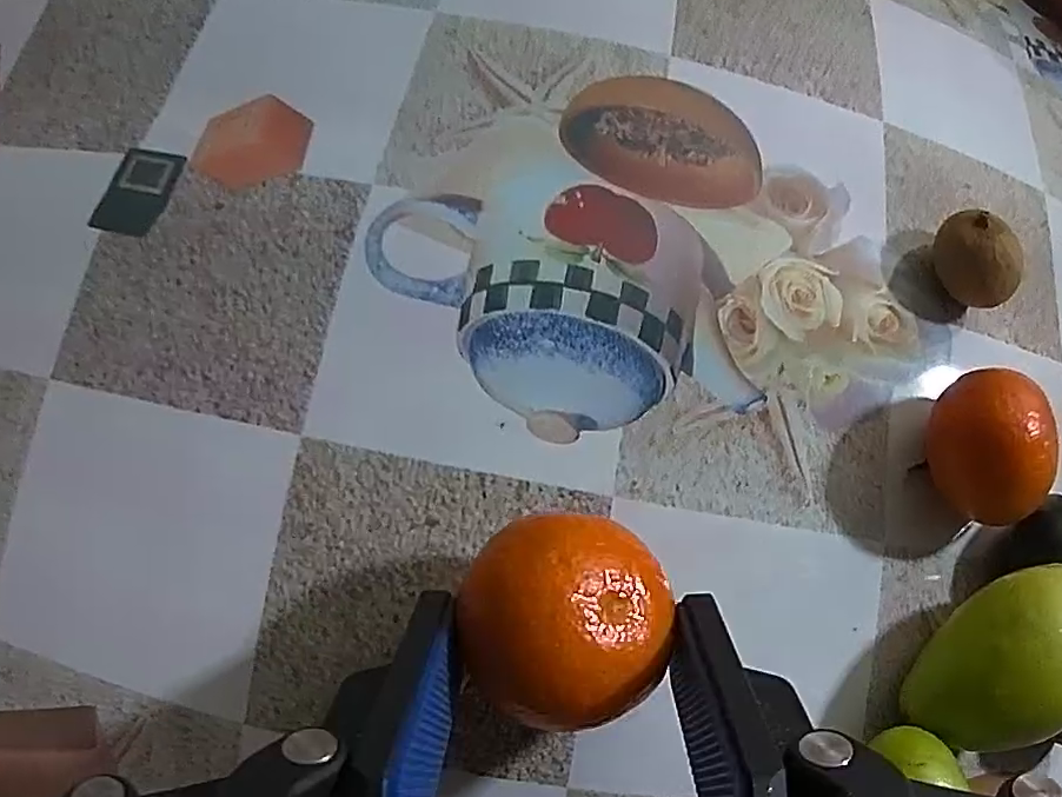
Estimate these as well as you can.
Which way should the camera pan to bring the green fruit at <1019, 662> to the middle of the frame: right or left?
(A) right
(B) left
Answer: A
If every pixel's y is replaced by the image height minus y, which side of the orange at <561, 609> does the small brown fruit at <973, 252> land on, right or left?
(A) left
(B) right
Answer: B
Which sideways nudge to the green fruit at <1019, 662> is the risky one with the orange at <561, 609> nearby, left or right from the camera's view?
(A) right
(B) left
Answer: B
